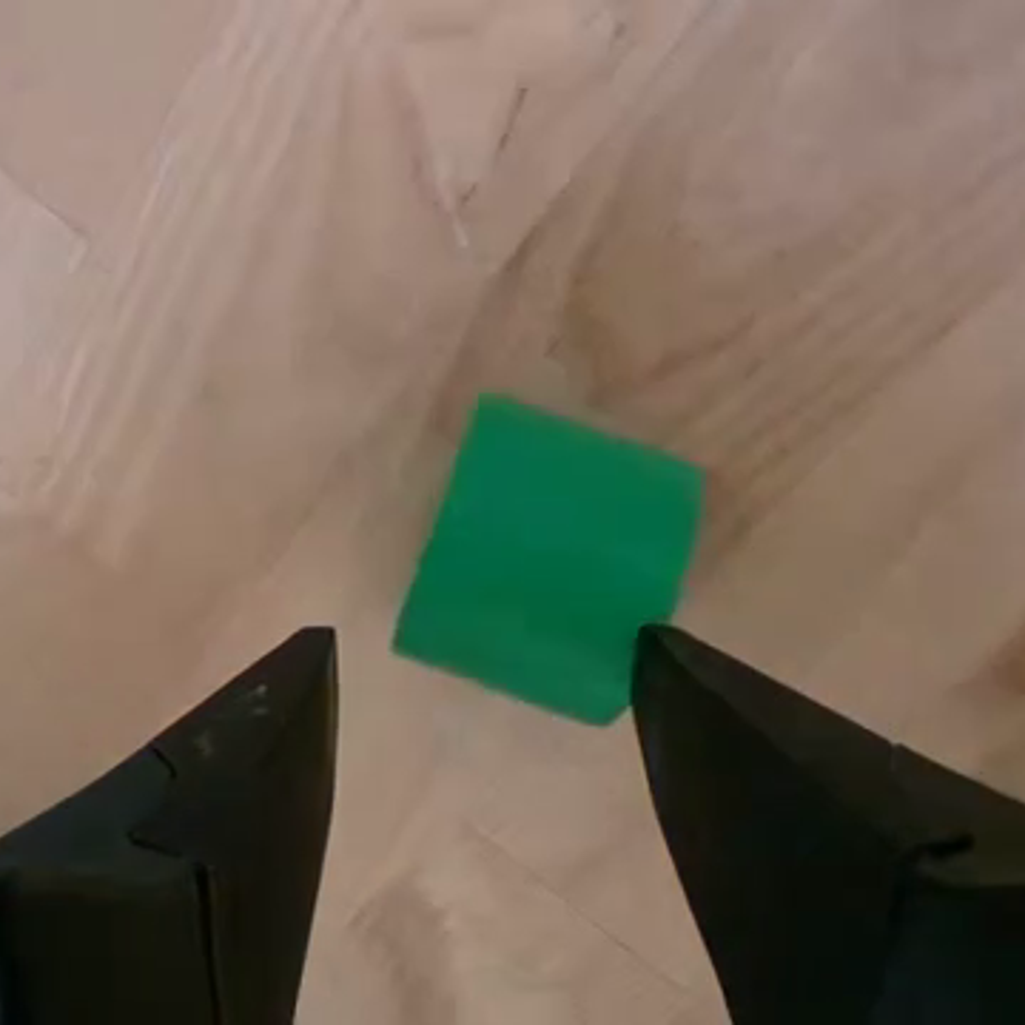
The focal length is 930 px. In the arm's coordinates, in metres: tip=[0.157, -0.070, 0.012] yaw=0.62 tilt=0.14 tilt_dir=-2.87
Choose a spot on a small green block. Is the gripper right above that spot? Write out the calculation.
Small green block: at (550, 556)
Spot straight below the gripper: (482, 664)
Error right in the image ≈ 0.008 m
Error up in the image ≈ 0.015 m
Image right, in the arm's axes = (cos(yaw), sin(yaw)) = (cos(0.62), sin(0.62)) = (0.814, 0.581)
Image up, in the arm's axes = (-sin(yaw), cos(yaw)) = (-0.581, 0.814)
Move = error right * image right + error up * image up = 0.008 * (0.814, 0.581) + 0.015 * (-0.581, 0.814) = (-0.002, 0.017) m
Target = tip + move = (0.157, -0.070) + (-0.002, 0.017) = (0.155, -0.053) m
Length of the move = sqrt((-0.002)^2 + 0.017^2) = 0.017 m
Lined up (within 0.02 m)? 0.017 < 0.02, so yes
